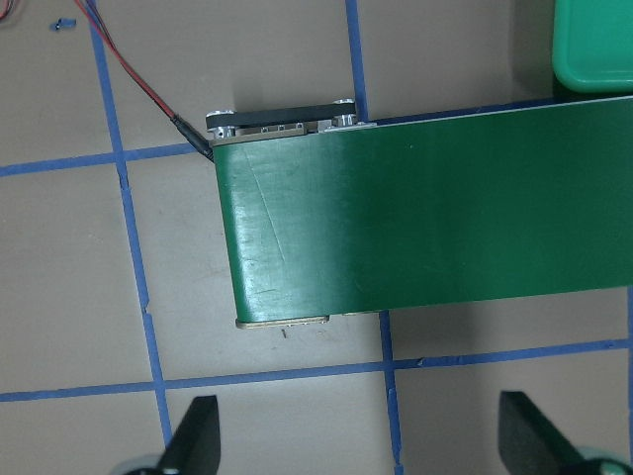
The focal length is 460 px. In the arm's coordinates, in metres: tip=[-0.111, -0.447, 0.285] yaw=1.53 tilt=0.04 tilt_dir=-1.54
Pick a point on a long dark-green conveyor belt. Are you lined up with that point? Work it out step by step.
Long dark-green conveyor belt: at (499, 205)
Spot straight below the gripper: (348, 278)
Error right in the picture ≈ 0.121 m
Error up in the picture ≈ 0.057 m
Picture right, in the arm's axes = (cos(yaw), sin(yaw)) = (cos(1.53), sin(1.53)) = (0.041, 0.999)
Picture up, in the arm's axes = (-sin(yaw), cos(yaw)) = (-0.999, 0.041)
Move = error right × picture right + error up × picture up = 0.121 × (0.041, 0.999) + 0.057 × (-0.999, 0.041) = (-0.052, 0.123) m
Target = tip + move = (-0.111, -0.447) + (-0.052, 0.123) = (-0.163, -0.324) m
Length of the move = √((-0.052)² + 0.123²) = 0.134 m
Lined up (within 0.02 m)? 0.134 ≥ 0.02, so no
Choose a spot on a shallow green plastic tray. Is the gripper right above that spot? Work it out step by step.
Shallow green plastic tray: at (591, 29)
Spot straight below the gripper: (348, 278)
Error right in the picture ≈ 0.219 m
Error up in the picture ≈ 0.208 m
Picture right, in the arm's axes = (cos(yaw), sin(yaw)) = (cos(1.53), sin(1.53)) = (0.041, 0.999)
Picture up, in the arm's axes = (-sin(yaw), cos(yaw)) = (-0.999, 0.041)
Move = error right × picture right + error up × picture up = 0.219 × (0.041, 0.999) + 0.208 × (-0.999, 0.041) = (-0.199, 0.227) m
Target = tip + move = (-0.111, -0.447) + (-0.199, 0.227) = (-0.310, -0.220) m
Length of the move = √((-0.199)² + 0.227²) = 0.302 m
Lined up (within 0.02 m)? 0.302 ≥ 0.02, so no
